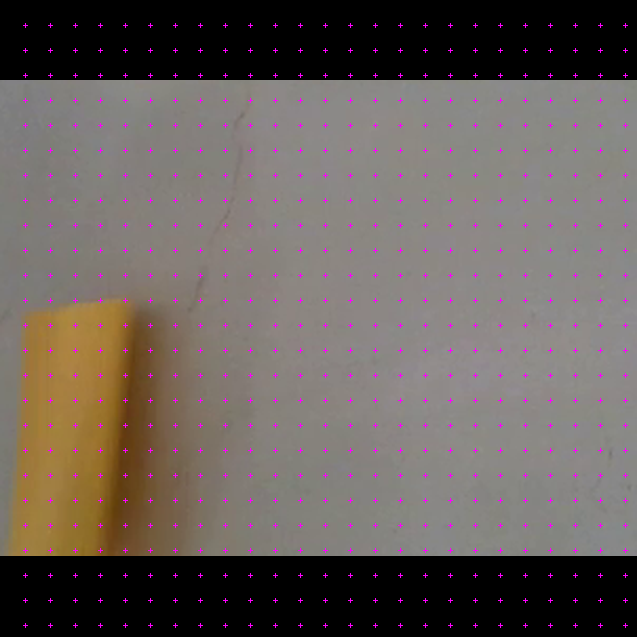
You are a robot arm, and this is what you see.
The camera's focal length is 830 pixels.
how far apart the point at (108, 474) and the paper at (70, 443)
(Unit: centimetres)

About 1.9 centimetres

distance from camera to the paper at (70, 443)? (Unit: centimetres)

About 32.5 centimetres

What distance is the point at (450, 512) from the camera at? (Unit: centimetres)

About 22.6 centimetres

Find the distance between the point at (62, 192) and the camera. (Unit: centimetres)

About 35.6 centimetres

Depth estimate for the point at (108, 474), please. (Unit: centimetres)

About 32.1 centimetres

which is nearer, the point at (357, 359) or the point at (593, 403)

The point at (593, 403)

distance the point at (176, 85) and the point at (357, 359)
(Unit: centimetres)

About 13.3 centimetres

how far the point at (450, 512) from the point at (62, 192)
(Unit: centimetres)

About 21.9 centimetres

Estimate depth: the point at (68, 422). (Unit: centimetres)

About 32.6 centimetres

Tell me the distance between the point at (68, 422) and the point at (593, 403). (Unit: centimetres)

About 20.6 centimetres

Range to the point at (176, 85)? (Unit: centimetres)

About 31.4 centimetres

